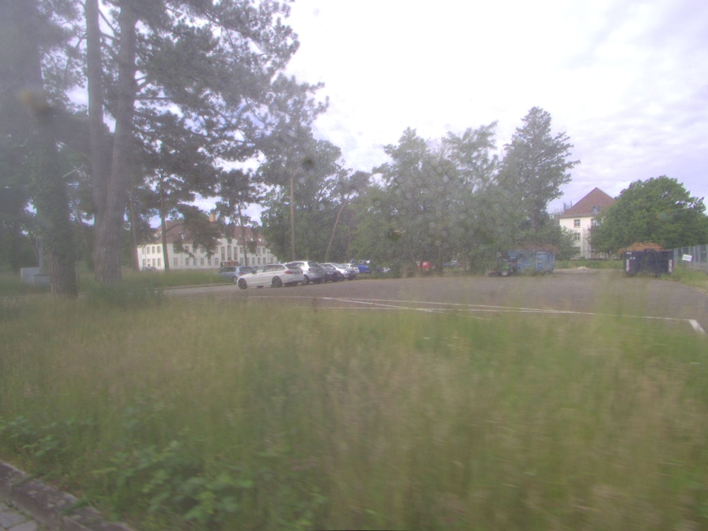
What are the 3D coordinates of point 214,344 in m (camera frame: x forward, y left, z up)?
(4.78, 1.53, -0.83)

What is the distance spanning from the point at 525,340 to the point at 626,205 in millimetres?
73762

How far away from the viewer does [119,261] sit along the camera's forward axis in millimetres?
14066

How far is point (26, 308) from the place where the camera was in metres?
11.2

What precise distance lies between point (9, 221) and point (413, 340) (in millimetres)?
42398

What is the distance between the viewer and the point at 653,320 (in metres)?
4.14

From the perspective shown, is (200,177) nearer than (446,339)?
No

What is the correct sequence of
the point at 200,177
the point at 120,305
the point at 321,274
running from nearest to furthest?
1. the point at 120,305
2. the point at 200,177
3. the point at 321,274

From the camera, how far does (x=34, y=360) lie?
17.3ft

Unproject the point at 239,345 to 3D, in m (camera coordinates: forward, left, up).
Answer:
(5.29, 1.39, -0.94)

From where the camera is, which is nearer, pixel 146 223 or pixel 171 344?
pixel 171 344

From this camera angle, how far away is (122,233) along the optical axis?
46.8 ft

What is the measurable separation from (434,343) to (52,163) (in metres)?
14.0

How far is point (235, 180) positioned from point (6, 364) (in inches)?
525

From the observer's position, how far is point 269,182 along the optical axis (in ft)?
62.3

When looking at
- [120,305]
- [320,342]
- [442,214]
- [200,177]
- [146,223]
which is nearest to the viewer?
[320,342]

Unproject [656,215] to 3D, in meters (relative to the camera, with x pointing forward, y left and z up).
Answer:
(64.33, -45.08, 7.20)

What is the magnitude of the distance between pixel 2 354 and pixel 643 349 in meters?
7.30

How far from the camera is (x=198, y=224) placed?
40.7 meters

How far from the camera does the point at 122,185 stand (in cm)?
1421

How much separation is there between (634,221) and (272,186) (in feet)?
218

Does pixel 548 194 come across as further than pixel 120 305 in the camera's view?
Yes

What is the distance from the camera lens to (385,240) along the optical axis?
3003cm
